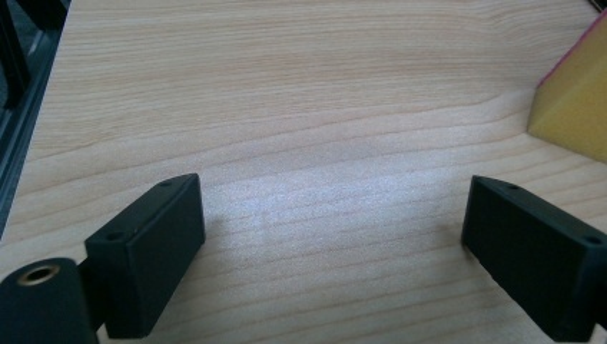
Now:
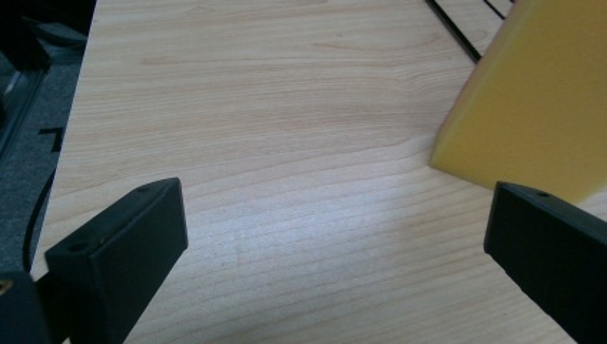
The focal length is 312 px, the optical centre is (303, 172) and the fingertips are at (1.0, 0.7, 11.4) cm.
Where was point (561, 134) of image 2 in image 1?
out of view
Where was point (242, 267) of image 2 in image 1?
[272, 264]
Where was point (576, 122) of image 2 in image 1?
out of view
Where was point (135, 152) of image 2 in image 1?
[134, 105]
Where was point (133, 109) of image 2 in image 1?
[134, 51]
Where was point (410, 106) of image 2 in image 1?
[495, 53]
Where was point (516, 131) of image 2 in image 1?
out of view
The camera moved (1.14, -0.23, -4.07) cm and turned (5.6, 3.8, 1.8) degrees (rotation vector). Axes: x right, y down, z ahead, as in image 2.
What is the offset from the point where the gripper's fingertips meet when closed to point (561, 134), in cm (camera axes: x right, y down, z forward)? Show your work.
Match in image 1: out of view, so can't triangulate
Estimated depth ≈ 12.5 cm
Right of the camera ≈ 10.5 cm
Down from the camera ≈ -1.6 cm
From the fingertips = (right, down, depth) − fingertips = (10.5, -1.6, 12.5) − (1.0, 0.7, 11.4) = (9.5, -2.3, 1.1) cm
Between the fingers? no
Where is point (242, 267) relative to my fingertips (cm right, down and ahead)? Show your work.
Match in image 1: (272, 264)
Lens distortion: small
Without the rotation = (272, 264) rotated by (-5.6, -3.8, -1.8) degrees = (253, 301)
Parallax in y = 301 − 267 = 34 px
Pixels from centre = 301 − 172 = 129 px
Depth = (focal length × move down − pixels from centre × move ahead) ÷ parallax = (312 × (-0.23) − 129 × (-4.07)) ÷ 34 = (-71.76 − (-525.03)) ÷ 34 = 453.27 ÷ 34 = 13.3 cm
Right of the camera = (x − centre x) × depth ÷ focal length = (242 − 303) × 13.3 ÷ 312 = -2.6 cm
Down from the camera = (y − centre y) × depth ÷ focal length = (267 − 172) × 13.3 ÷ 312 = 4.0 cm
From the fingertips = (right, down, depth) − fingertips = (-2.6, 4.0, 13.3) − (1.0, 0.7, 11.4) = (-3.6, 3.3, 1.9) cm
Between the fingers? no
